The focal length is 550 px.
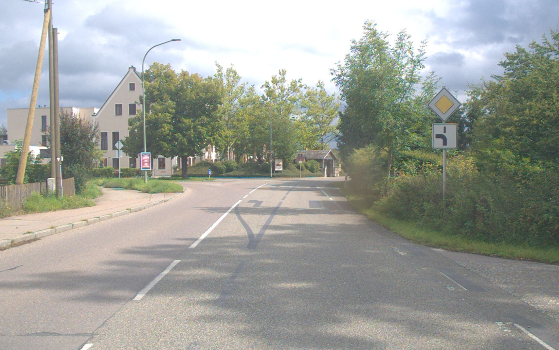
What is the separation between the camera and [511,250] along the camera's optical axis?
1031 centimetres

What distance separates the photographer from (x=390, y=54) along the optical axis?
1900 centimetres

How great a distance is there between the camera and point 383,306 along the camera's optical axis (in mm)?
6167

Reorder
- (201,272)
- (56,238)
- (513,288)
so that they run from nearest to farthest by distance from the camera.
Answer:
(513,288)
(201,272)
(56,238)

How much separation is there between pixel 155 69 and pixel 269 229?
45950mm

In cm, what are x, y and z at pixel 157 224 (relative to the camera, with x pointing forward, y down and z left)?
(1510, 129, 333)

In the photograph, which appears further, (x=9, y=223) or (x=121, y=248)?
(x=9, y=223)

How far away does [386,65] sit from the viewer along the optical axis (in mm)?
17851

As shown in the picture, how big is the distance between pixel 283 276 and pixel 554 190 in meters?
7.12

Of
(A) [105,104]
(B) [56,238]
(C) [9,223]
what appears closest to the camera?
(B) [56,238]

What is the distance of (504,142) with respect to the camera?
2212cm

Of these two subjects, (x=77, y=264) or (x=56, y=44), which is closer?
(x=77, y=264)

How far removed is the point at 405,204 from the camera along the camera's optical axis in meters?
15.8

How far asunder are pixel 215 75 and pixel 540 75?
190ft

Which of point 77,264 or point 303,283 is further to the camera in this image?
point 77,264

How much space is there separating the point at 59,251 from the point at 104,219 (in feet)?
18.4

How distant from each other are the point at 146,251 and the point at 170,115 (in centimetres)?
4446

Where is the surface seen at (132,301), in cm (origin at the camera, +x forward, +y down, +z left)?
(644, 140, 170)

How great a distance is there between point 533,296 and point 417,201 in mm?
8662

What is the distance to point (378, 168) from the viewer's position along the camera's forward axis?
19603mm

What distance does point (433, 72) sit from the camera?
67.5 ft

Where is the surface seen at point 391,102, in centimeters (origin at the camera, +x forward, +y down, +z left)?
(1843, -233, -378)

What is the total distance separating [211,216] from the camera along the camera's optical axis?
60.1 ft
